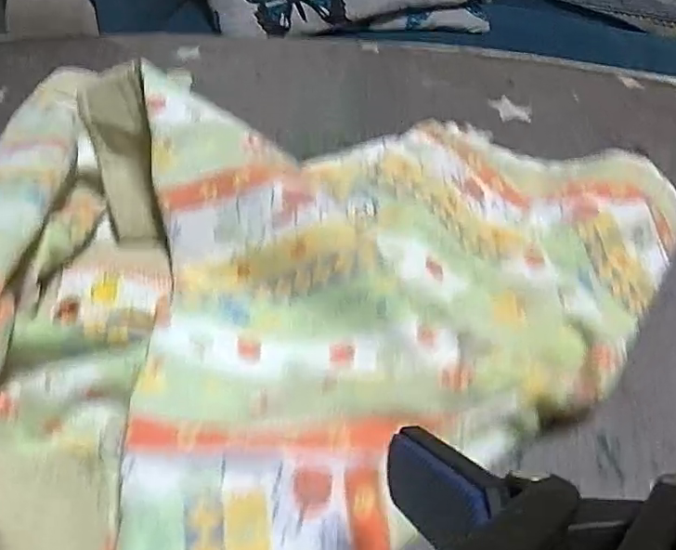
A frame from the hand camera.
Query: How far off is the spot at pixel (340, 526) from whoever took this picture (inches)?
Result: Roughly 7.5 inches.
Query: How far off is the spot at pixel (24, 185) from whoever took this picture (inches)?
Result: Roughly 10.8 inches.
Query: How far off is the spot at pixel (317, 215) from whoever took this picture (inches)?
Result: Roughly 10.4 inches.
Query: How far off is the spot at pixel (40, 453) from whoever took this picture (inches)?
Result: Roughly 8.5 inches.
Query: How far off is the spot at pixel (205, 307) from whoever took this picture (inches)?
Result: Roughly 10.1 inches.
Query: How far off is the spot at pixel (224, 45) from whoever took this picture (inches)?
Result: Roughly 19.8 inches.
